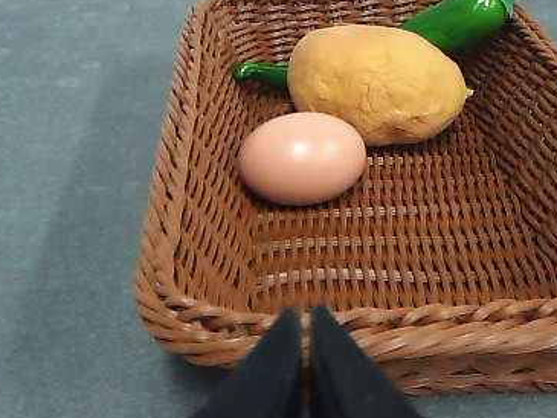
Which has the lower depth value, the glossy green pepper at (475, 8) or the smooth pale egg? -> smooth pale egg
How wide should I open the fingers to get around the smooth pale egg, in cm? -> 5.9
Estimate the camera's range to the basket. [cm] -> 30.6
